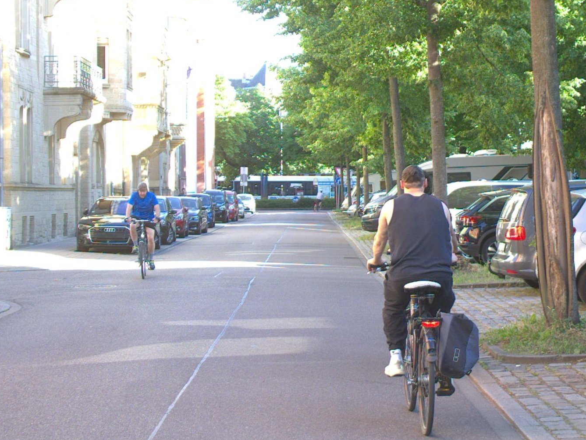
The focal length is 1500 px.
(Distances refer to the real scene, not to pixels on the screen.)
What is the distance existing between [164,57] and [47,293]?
142 feet

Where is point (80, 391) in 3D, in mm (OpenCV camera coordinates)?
(-1650, 1324, 11719)

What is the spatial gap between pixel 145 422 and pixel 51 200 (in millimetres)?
33673

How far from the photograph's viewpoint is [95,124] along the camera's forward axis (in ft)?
161

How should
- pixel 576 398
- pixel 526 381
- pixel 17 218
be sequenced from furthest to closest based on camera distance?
pixel 17 218
pixel 526 381
pixel 576 398

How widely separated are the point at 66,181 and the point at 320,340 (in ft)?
101

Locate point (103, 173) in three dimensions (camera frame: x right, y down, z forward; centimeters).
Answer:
(-674, -165, 5361)

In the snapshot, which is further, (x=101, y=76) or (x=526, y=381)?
(x=101, y=76)

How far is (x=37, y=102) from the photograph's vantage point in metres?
41.2

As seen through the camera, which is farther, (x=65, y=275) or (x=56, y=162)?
(x=56, y=162)

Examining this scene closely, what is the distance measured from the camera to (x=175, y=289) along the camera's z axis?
2354cm

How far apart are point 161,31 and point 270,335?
5039 cm

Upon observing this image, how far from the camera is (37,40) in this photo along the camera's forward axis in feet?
138

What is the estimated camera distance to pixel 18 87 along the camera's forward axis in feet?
130

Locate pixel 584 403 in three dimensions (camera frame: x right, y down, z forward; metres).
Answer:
(2.14, 1.34, 11.03)

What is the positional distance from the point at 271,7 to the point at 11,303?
20304 mm

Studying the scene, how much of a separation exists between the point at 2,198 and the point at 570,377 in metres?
21.8

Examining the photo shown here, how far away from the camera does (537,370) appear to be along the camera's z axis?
42.7ft

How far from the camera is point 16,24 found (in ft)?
129

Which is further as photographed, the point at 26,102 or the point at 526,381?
the point at 26,102

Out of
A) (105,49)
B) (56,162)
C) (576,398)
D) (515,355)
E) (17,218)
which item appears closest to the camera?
(576,398)

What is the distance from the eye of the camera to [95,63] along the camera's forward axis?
53.2m

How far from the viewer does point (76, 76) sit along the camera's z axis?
4815 cm
